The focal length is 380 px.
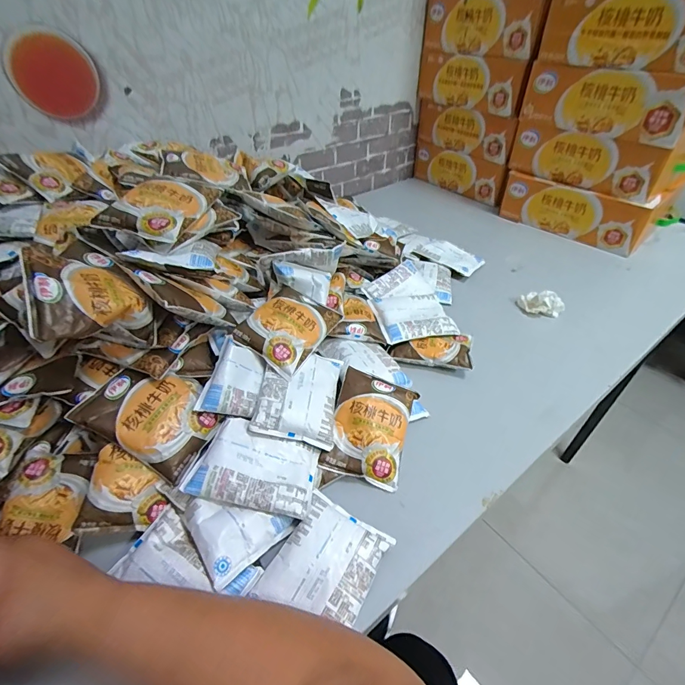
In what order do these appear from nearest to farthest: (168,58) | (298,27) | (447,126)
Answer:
1. (168,58)
2. (298,27)
3. (447,126)

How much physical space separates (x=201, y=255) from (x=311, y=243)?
0.173 meters

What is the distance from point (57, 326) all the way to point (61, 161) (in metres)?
0.375

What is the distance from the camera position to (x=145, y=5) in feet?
2.024

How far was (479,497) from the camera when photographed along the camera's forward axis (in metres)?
0.428

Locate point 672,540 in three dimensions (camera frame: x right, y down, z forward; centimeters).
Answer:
(97.1, 58.3, 111.4)

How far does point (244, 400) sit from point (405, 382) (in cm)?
21.6

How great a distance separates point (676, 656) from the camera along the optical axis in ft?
3.820

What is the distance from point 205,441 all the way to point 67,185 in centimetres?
44.4

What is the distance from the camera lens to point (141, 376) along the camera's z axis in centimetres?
42.4

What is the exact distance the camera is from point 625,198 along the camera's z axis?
31.00 inches

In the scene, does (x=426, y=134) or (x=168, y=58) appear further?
(x=426, y=134)

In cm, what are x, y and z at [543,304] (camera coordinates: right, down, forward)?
(34.9, -6.6, 65.8)

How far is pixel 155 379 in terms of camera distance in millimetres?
415

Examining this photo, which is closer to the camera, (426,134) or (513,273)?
(513,273)

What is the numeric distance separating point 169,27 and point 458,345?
723mm

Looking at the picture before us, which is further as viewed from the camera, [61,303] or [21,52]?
[21,52]

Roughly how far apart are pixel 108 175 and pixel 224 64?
33.8cm

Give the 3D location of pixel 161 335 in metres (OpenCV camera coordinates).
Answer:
(-0.197, -0.008, 0.412)

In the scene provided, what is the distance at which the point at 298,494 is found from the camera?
39.3cm

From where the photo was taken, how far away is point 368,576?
357 mm

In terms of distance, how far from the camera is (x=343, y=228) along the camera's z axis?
1.915 feet

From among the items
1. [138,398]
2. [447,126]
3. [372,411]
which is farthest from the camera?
[447,126]
